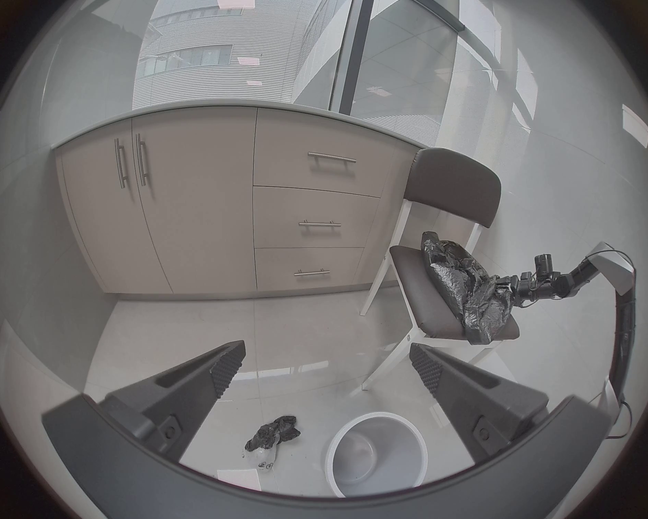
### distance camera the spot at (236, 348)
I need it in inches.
approx. 3.2 inches

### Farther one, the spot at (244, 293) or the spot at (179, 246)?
the spot at (244, 293)

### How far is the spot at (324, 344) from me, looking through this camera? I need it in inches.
approx. 28.0 inches

